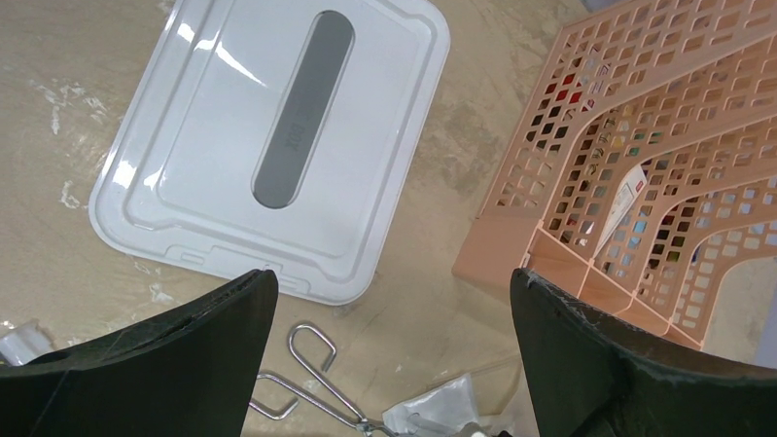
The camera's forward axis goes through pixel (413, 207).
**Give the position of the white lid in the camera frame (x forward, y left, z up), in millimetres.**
333, 91, 122

